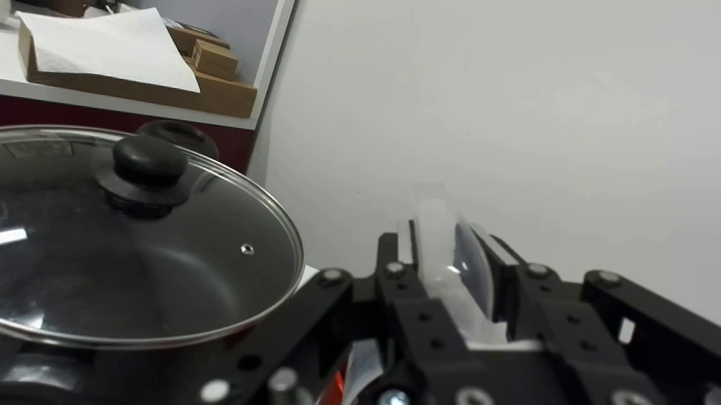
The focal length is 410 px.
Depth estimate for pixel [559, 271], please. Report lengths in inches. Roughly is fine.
25

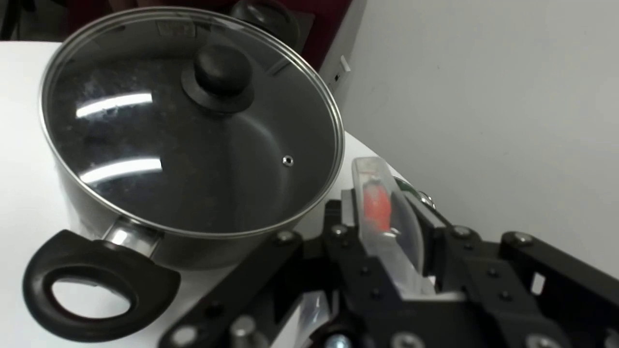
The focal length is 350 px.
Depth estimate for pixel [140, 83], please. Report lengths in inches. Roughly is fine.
11

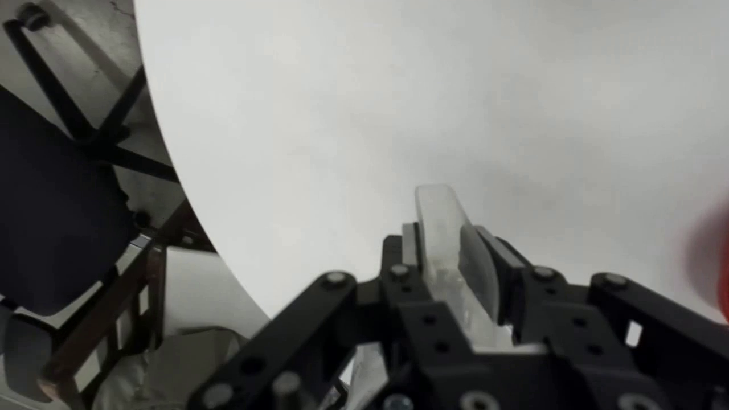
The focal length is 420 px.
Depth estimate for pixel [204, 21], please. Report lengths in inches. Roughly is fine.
13

